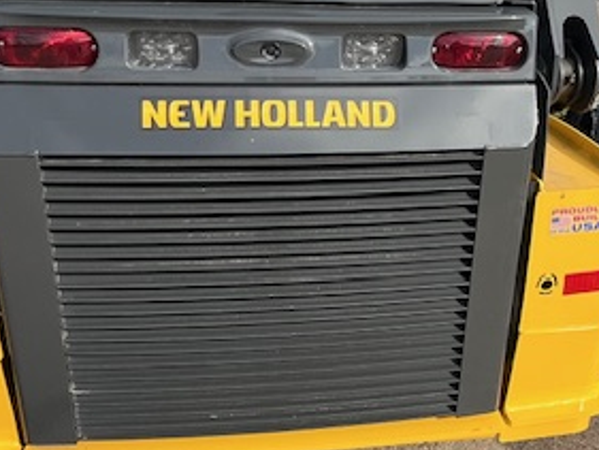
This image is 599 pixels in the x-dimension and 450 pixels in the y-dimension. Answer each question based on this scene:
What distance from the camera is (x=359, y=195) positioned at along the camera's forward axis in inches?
75.8

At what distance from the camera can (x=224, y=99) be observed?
5.91ft

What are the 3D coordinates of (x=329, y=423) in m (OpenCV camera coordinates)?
(0.08, 0.53, 2.16)

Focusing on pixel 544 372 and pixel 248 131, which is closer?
pixel 248 131

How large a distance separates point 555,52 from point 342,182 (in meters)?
0.65

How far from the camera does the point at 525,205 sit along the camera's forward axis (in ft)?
6.48

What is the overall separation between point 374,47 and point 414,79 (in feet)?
0.41

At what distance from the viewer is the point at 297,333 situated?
2044 millimetres

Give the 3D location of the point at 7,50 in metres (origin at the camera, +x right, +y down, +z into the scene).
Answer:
(-0.65, -0.39, 1.80)

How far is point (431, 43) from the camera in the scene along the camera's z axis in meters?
1.88

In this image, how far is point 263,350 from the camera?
80.7 inches

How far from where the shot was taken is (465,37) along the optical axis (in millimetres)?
1891

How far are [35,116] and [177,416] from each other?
845 millimetres

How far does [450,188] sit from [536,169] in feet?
0.80

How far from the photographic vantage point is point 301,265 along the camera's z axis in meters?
1.97

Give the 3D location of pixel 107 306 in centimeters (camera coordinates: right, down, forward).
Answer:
(-46, 20, 198)

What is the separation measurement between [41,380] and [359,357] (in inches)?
31.4

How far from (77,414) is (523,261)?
121cm

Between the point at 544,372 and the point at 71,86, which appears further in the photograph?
the point at 544,372

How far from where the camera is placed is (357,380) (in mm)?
2120

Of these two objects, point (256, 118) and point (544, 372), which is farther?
point (544, 372)
